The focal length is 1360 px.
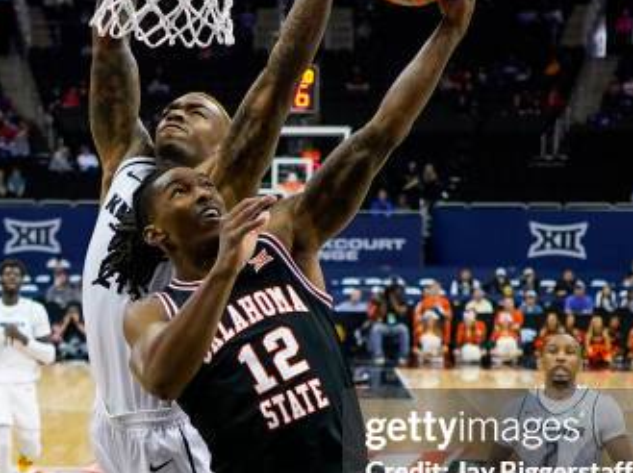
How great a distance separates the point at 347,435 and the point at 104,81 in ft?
5.37

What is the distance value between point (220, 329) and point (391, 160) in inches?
980

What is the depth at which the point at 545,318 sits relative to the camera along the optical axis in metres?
21.0

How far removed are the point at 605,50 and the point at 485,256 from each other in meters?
10.6

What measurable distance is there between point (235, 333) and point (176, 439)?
2.92 feet

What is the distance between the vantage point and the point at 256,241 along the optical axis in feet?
11.3

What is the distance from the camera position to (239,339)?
3.46 m

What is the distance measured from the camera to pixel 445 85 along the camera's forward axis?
102ft

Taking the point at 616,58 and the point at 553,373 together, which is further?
the point at 616,58

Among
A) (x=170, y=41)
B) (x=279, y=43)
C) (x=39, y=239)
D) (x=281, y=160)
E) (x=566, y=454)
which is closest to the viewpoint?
(x=279, y=43)

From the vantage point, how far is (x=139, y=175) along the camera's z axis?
429 centimetres

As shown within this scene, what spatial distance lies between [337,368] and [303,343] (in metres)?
0.12

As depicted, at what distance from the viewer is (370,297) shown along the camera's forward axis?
21769mm

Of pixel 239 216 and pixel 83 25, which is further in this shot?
pixel 83 25

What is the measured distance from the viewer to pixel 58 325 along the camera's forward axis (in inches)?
834

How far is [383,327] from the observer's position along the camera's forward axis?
66.6 ft

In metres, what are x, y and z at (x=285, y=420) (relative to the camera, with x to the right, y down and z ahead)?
(-0.08, 0.46, 3.41)

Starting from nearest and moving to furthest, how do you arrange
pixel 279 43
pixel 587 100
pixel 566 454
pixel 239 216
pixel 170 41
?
pixel 239 216 < pixel 279 43 < pixel 170 41 < pixel 566 454 < pixel 587 100

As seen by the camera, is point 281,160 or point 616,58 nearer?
point 281,160

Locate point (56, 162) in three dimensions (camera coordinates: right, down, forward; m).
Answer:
(-5.15, -1.47, 26.87)

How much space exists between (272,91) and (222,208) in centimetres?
53

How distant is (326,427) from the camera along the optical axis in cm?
344

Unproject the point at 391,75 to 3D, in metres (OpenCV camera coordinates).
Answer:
(1.66, -3.58, 30.74)
